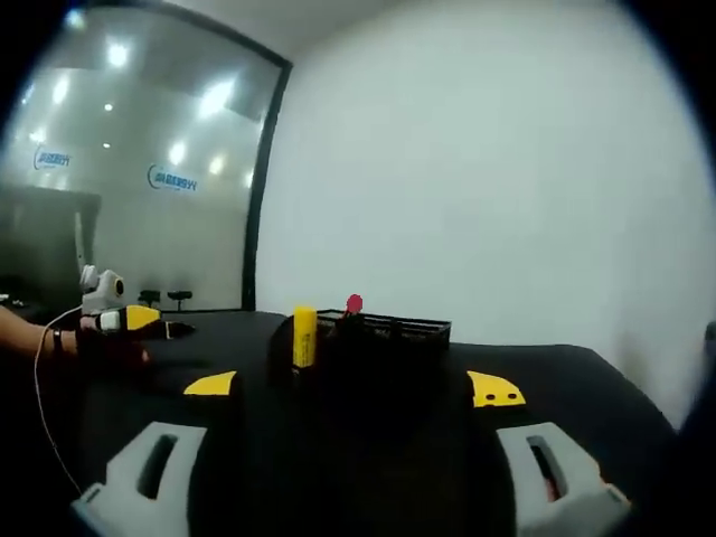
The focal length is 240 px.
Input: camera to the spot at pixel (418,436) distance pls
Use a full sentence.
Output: Measured from the camera, the spot at pixel (418,436) is 0.177 m away.
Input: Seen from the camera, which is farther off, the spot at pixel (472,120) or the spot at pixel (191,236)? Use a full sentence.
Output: Of the spot at pixel (472,120) and the spot at pixel (191,236), the one sitting further away is the spot at pixel (191,236).
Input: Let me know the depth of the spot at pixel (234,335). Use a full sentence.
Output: From the lens, the spot at pixel (234,335) is about 0.531 m away.
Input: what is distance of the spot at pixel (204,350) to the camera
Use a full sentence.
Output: The camera is separated from the spot at pixel (204,350) by 0.380 m.
